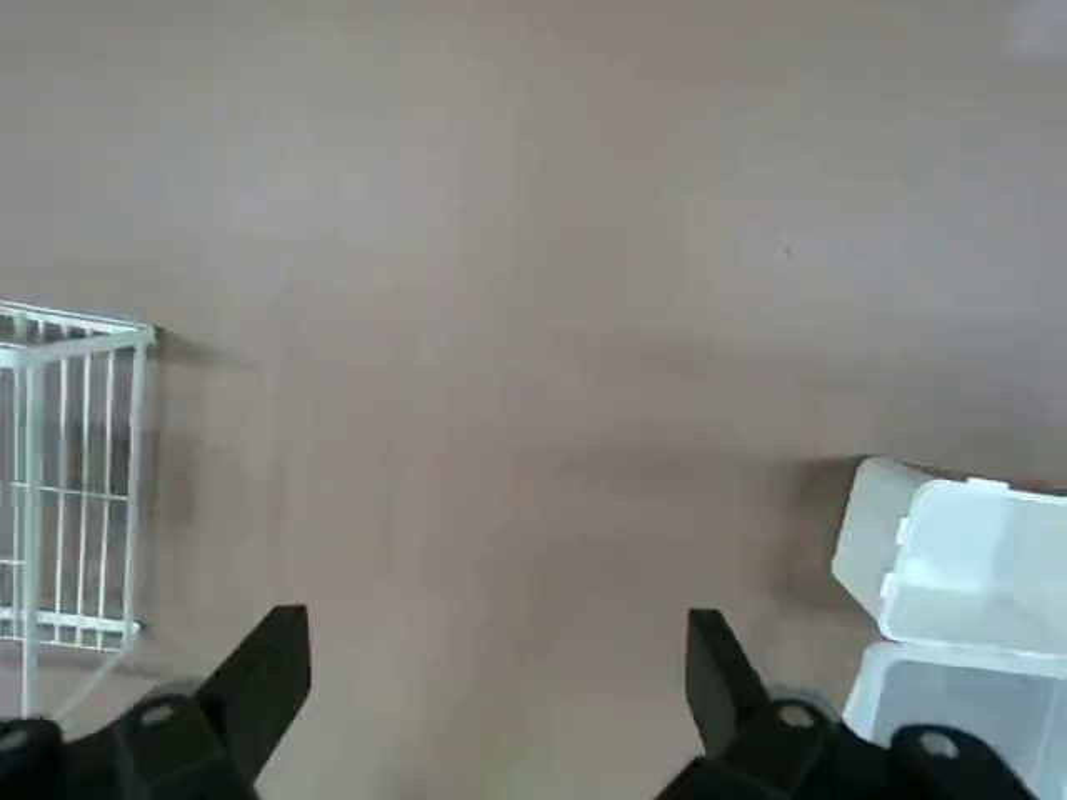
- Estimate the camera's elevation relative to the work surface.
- Approximately 23.6 inches.
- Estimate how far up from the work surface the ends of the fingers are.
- Approximately 18.0 inches.
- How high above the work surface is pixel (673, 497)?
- Approximately 0.0 inches.
